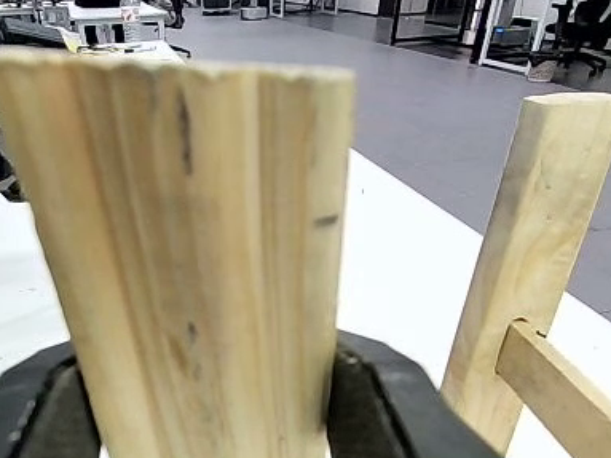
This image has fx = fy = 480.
Query: Is it the case that the spot at (x=265, y=227) lies farther from the camera than the spot at (x=423, y=267)? (Y/N)
Result: N.
Query: Compute the norm of the vector from the spot at (x=423, y=267) to the spot at (x=479, y=394).
Result: 12.0 inches.
Query: Which is at less depth: the spot at (x=233, y=353) or the spot at (x=520, y=359)?
Result: The spot at (x=233, y=353).
Query: The spot at (x=203, y=163) is how far from the camera?
Result: 2.4 inches.
Query: Which one is more in the foreground, the spot at (x=479, y=394) or the spot at (x=268, y=254)?
Result: The spot at (x=268, y=254).
Query: What's the length of the vector from the spot at (x=265, y=227) to the spot at (x=203, y=163)?
Result: 0.5 inches.
